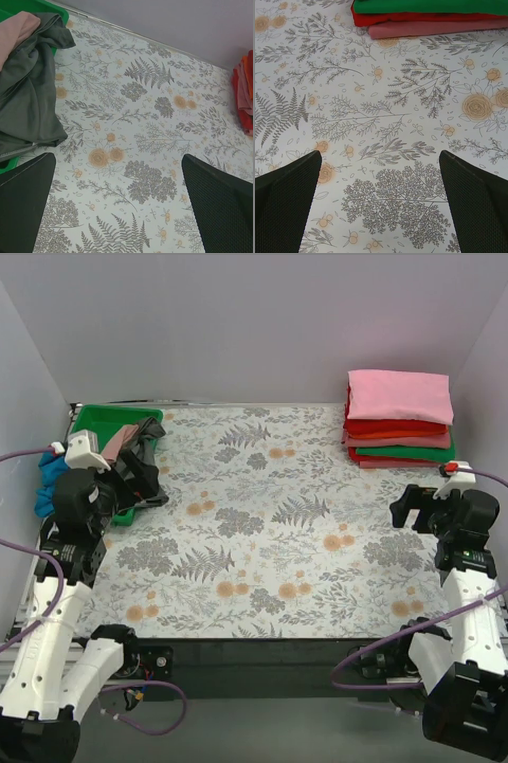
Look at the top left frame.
Q1. Q: how far are the fingertips from the crumpled grey t-shirt located at 18,102? Roughly is fine. Use a full sentence.
A1. The gap between the jaw tips and the crumpled grey t-shirt located at 18,102 is about 10 in.

